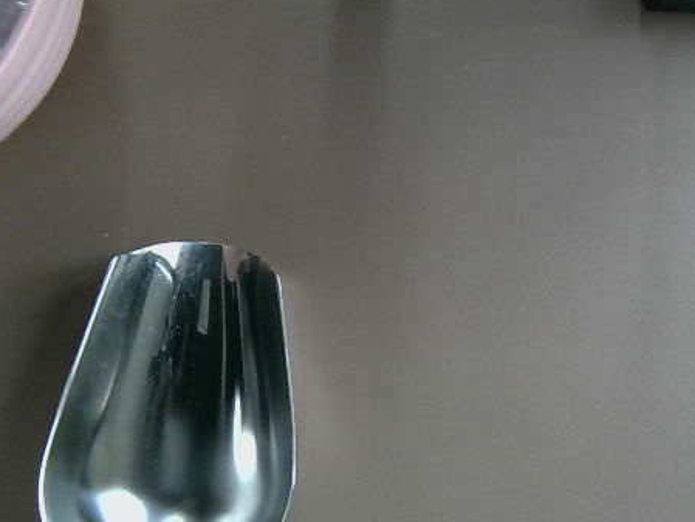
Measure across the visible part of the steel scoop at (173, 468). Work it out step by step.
Real size ≈ 9.8 cm
Endpoints: (50, 432), (288, 503)
Size in pixels = sqrt((288 - 50)^2 + (503 - 432)^2) = 248 px
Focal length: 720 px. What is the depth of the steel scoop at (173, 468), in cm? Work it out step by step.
Depth = focal length * real size / size in pixels = 720 * 9.8 / 248 = 28.5 cm
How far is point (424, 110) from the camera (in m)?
0.325
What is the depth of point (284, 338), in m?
0.303
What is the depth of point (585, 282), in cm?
33.3
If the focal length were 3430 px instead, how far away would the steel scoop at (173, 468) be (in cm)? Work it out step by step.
Depth = focal length * real size / size in pixels = 3430 * 9.8 / 248 = 135.5 cm
